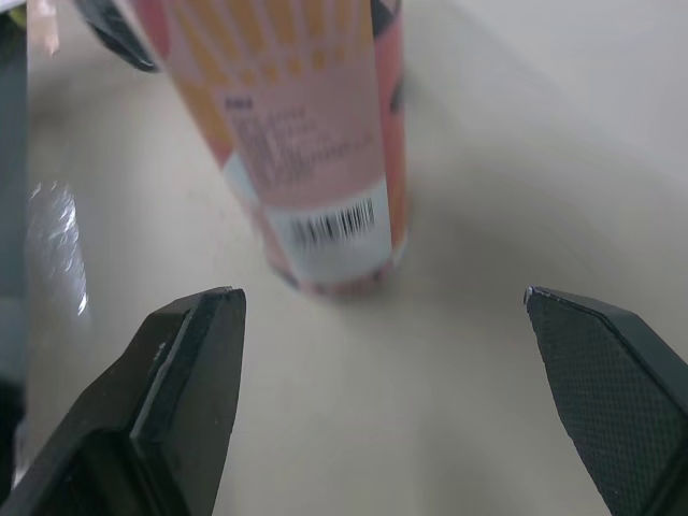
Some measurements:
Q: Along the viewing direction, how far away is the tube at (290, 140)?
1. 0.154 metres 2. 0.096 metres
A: 2. 0.096 metres
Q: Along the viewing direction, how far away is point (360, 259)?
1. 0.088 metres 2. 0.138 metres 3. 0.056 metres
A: 2. 0.138 metres
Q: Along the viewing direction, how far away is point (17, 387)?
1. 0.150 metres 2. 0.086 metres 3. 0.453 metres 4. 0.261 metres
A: 1. 0.150 metres
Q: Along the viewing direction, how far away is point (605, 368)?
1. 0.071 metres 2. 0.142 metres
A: 1. 0.071 metres
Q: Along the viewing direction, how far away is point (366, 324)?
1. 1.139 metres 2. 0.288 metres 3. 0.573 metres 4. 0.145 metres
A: 4. 0.145 metres
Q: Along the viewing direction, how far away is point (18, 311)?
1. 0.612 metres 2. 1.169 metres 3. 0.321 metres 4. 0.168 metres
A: 4. 0.168 metres
